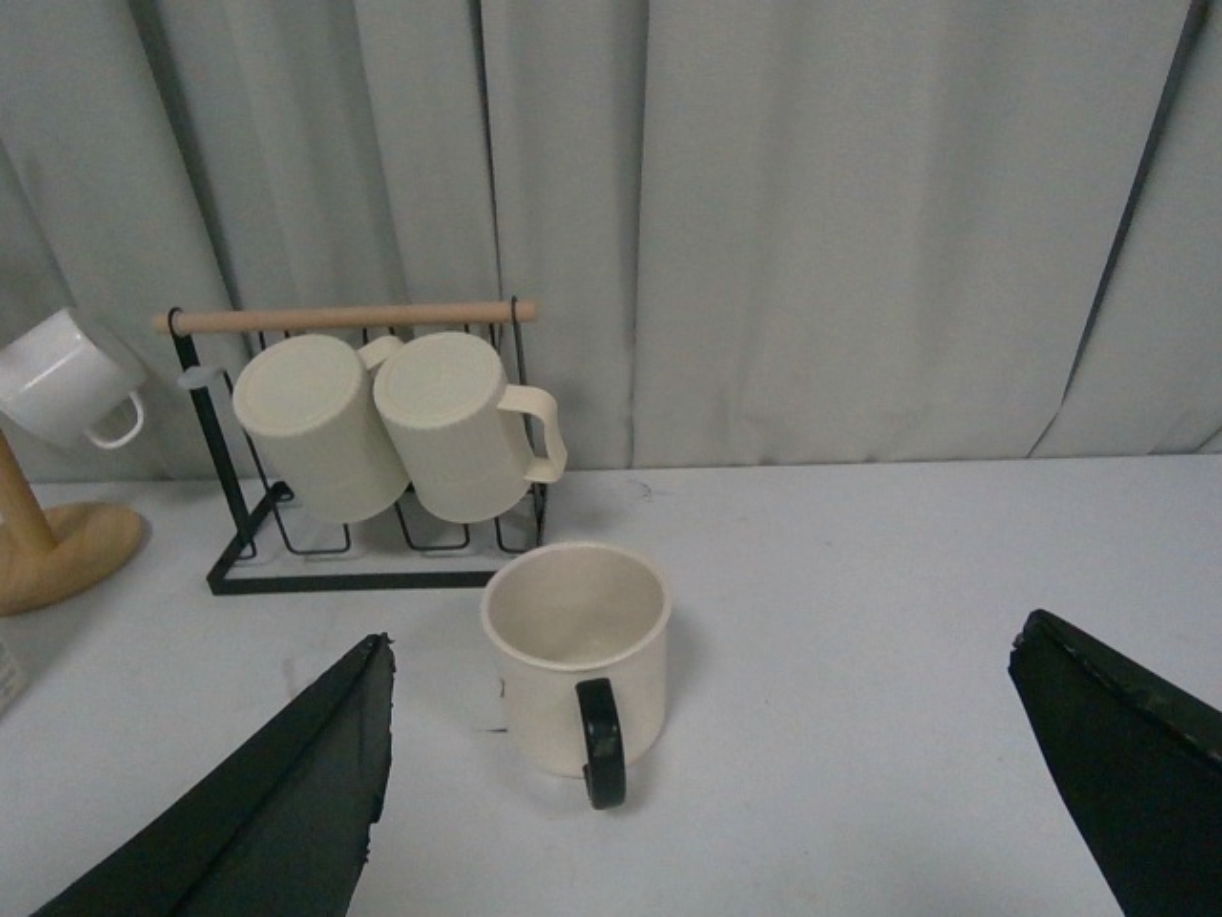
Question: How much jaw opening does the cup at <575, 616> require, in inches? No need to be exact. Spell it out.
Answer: Three inches.

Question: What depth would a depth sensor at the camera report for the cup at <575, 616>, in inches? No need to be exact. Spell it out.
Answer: Seventeen inches.

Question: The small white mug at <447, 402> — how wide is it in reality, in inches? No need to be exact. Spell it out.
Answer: Three inches.

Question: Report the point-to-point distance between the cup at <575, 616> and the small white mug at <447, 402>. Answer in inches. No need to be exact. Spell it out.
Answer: Six inches.

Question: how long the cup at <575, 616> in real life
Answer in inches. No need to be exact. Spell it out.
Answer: Five inches.

